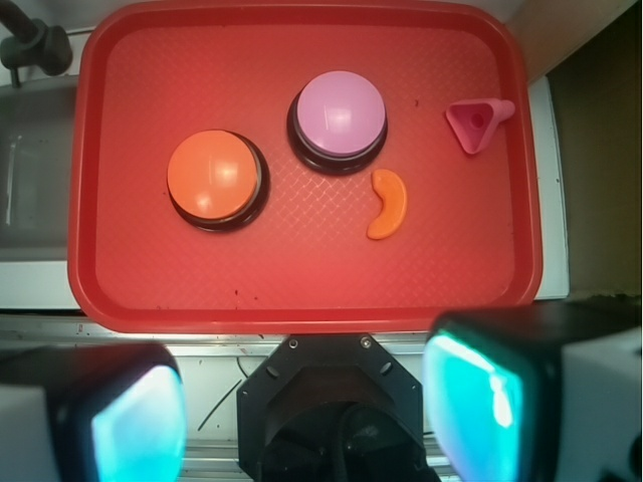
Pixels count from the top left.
Q: I'm about to grab the pink button near (x=340, y=113). How wide is it, in cm? Return JSON.
A: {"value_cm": 7.3}
Q: how far apart the orange crescent slice near (x=387, y=203) and the small hot-pink triangle near (x=477, y=122)
Measure in cm. Return JSON.
A: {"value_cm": 10.9}
